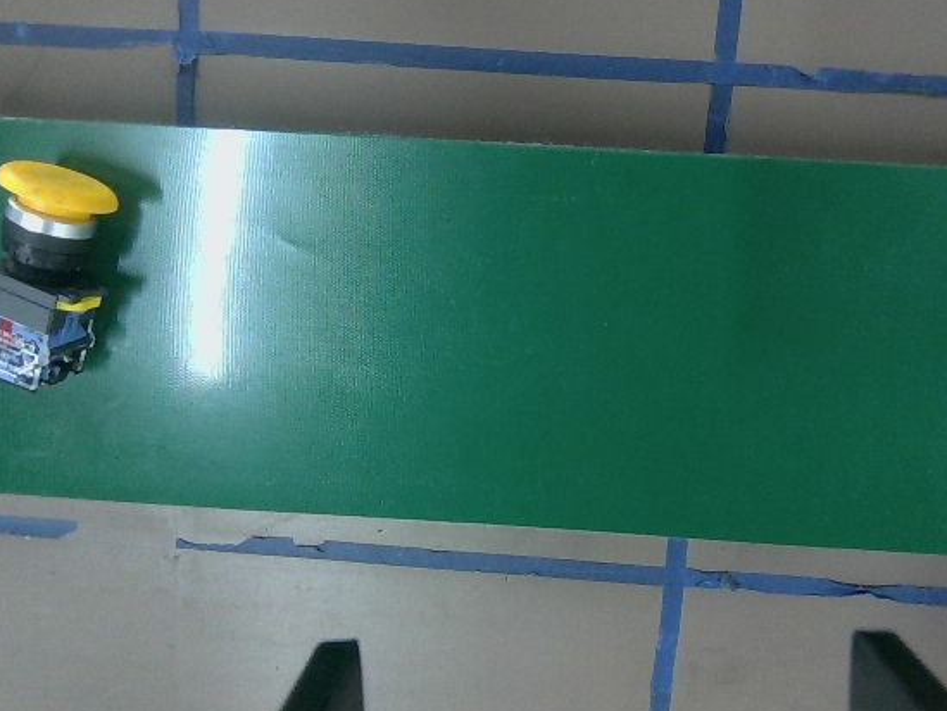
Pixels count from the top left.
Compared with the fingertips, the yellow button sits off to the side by 19.1 cm to the left.
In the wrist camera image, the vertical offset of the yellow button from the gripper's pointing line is 10.9 cm up.
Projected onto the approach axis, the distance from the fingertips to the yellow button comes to 14.1 cm.
